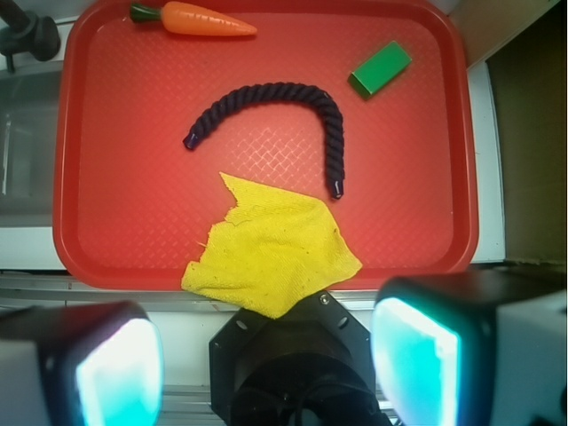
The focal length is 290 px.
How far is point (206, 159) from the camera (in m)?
0.277
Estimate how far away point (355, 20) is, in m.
0.286
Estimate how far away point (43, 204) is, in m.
0.283
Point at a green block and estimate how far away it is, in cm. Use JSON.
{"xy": [380, 69], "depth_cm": 27.4}
